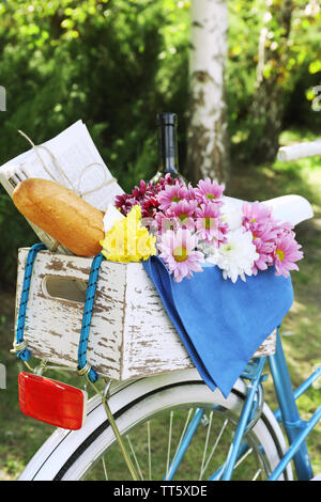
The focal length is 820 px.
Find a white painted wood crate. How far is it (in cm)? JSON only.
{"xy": [112, 325], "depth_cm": 107.6}
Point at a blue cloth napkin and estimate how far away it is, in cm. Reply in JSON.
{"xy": [222, 316], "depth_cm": 115.4}
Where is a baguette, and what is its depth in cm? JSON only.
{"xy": [61, 215], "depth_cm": 106.3}
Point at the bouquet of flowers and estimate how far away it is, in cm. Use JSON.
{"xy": [207, 231], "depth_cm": 109.5}
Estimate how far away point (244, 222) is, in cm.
116.6
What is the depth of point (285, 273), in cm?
117.3
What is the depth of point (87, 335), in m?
1.086
